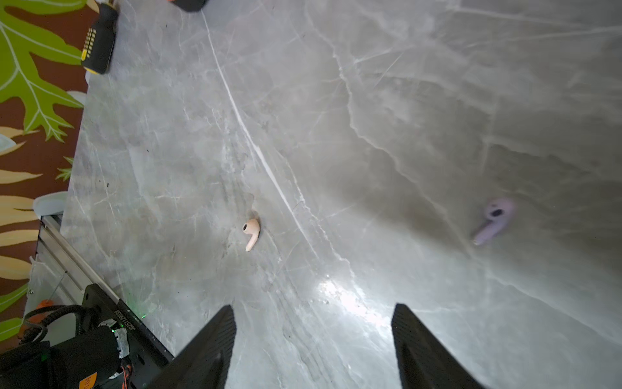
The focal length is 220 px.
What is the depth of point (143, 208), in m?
0.300
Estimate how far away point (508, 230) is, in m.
0.146
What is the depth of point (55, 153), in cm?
40.6
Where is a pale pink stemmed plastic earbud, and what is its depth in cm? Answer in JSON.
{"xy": [251, 227], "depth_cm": 21.4}
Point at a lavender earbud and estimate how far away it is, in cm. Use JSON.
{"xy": [500, 209], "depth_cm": 13.8}
